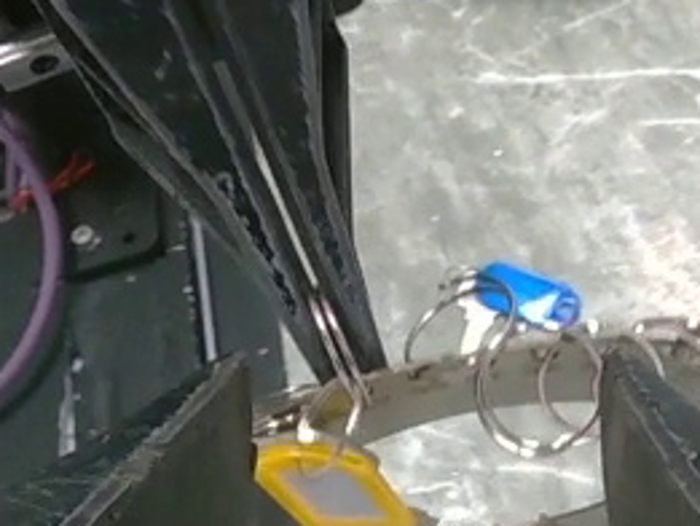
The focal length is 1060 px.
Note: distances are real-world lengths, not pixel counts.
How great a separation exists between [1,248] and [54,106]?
0.261 ft

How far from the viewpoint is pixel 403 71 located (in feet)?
1.778

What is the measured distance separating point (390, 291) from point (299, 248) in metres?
0.301

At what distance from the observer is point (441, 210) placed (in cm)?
49.4

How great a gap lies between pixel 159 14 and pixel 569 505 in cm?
30.1

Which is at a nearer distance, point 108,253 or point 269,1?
point 269,1

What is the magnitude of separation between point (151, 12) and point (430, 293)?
0.321 m

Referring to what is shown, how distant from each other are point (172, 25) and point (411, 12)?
1.342 ft

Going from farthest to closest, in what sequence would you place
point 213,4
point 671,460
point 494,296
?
point 494,296 > point 213,4 > point 671,460

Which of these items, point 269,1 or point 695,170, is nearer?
point 269,1

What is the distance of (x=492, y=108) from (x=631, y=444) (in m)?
0.411

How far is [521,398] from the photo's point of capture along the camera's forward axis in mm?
191

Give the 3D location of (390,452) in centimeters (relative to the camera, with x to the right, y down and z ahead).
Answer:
(1.7, 7.9, 44.4)

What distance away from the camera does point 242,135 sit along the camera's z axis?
0.175 metres

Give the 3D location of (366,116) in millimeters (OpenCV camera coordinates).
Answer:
(9, -74, 535)

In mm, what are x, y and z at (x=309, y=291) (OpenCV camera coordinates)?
(-7, 5, 184)

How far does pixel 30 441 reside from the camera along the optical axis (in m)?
0.492

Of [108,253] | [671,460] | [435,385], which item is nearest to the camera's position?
[671,460]

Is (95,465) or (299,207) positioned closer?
(95,465)

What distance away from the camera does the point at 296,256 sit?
7.15 inches

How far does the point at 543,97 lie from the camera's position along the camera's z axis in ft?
1.666

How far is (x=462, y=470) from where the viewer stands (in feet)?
1.411

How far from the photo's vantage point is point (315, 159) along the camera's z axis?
6.93 inches
